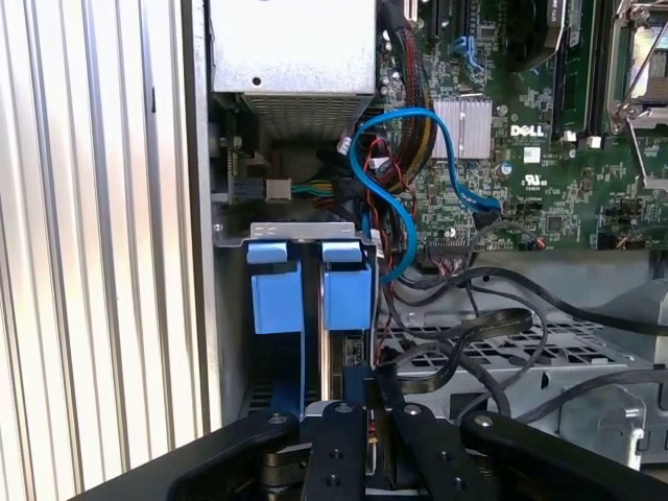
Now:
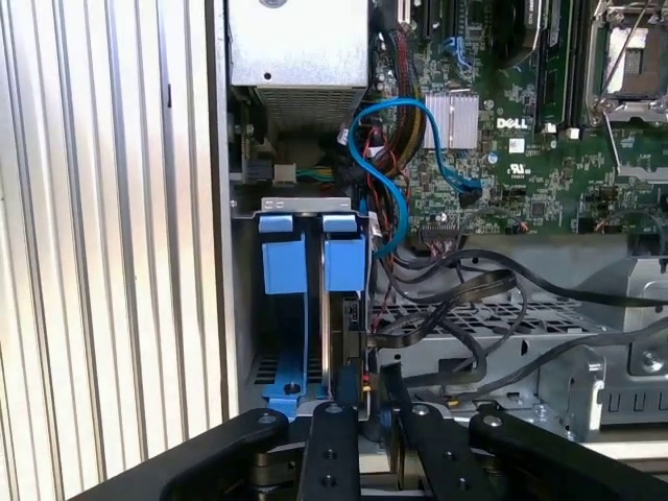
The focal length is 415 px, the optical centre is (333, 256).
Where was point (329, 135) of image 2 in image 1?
[328, 144]
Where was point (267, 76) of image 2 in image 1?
[256, 81]
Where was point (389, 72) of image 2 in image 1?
[395, 75]
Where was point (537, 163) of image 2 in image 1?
[553, 174]
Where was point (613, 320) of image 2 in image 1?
[641, 349]
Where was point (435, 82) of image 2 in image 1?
[444, 86]
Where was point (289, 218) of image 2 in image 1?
[283, 247]
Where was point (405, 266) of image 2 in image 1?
[411, 286]
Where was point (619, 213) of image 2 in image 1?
[642, 228]
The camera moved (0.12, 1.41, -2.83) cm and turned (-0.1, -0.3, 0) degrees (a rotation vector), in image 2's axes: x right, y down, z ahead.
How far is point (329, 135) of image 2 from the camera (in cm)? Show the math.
Match in image 1: (328, 144)
Lens distortion: small
Corrected for the turn = (328, 144) rotated by (0.1, 0.3, 0) degrees = (330, 143)
Parallax in y = 143 - 135 = 8 px, too small to triangulate
Estimated depth: about 31.7 cm
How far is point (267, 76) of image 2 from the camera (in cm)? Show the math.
Match in image 1: (256, 81)
Lens distortion: small
Corrected for the turn = (256, 81) rotated by (0.1, 0.3, 0) degrees = (258, 80)
Parallax in x = 258 - 267 = -9 px, too small to triangulate
Estimated depth: about 18.4 cm
